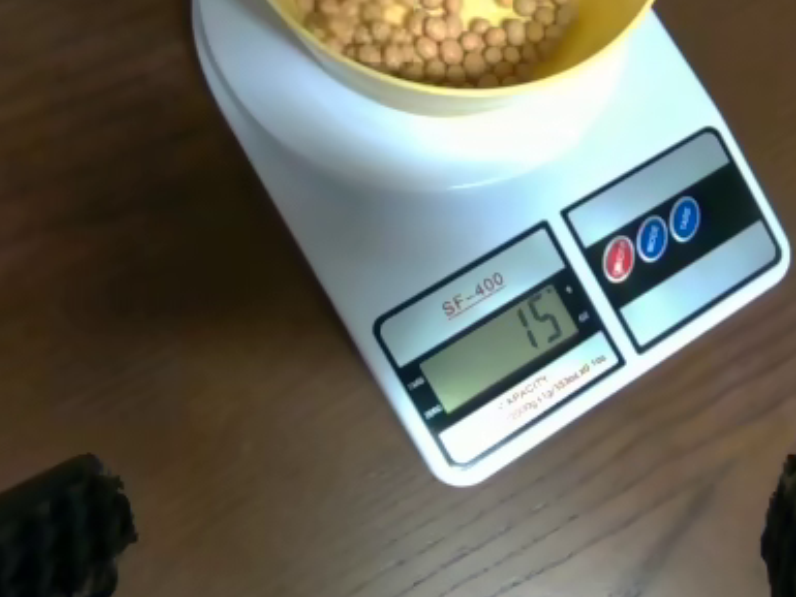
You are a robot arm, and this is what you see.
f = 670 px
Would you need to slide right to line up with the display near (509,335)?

Yes.

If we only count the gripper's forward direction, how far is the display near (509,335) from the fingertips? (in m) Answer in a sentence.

I'd say 0.116 m.

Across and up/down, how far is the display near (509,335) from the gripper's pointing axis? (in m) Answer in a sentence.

Move 0.019 m right and 0.043 m down.

